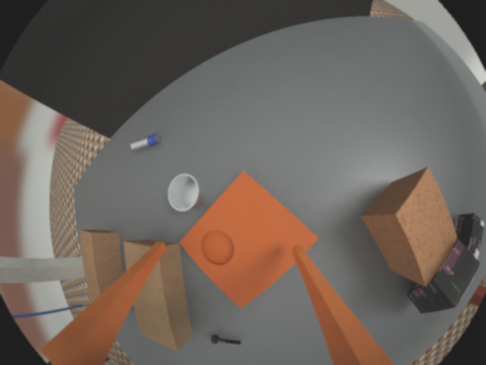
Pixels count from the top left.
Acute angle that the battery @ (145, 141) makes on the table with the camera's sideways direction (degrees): 2
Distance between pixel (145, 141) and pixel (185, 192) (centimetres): 10
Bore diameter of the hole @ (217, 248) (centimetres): 3
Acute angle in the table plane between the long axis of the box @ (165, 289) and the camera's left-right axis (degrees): 87
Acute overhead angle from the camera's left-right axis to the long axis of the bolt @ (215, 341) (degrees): 5
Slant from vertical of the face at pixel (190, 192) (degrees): 90
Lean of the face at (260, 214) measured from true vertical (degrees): 90
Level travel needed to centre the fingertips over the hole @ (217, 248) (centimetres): 2
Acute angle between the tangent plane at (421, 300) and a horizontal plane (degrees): 90
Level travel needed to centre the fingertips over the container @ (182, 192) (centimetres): 7
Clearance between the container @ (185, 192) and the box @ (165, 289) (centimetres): 4
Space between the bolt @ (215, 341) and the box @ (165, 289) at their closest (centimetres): 3
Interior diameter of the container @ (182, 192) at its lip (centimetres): 3
